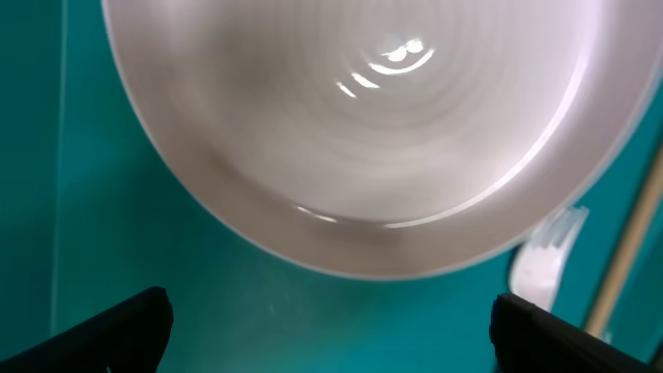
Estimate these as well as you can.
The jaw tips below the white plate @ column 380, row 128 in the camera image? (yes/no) Yes.
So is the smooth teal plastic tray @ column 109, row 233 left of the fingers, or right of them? Should be left.
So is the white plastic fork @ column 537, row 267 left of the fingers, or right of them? Should be right.
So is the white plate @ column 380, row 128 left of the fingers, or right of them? Should be right.
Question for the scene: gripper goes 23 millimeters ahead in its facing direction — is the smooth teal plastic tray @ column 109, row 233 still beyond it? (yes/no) yes
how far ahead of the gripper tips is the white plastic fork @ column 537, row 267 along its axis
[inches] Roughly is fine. Looks like 2 inches.
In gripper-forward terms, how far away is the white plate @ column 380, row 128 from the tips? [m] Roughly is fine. Approx. 0.06 meters.
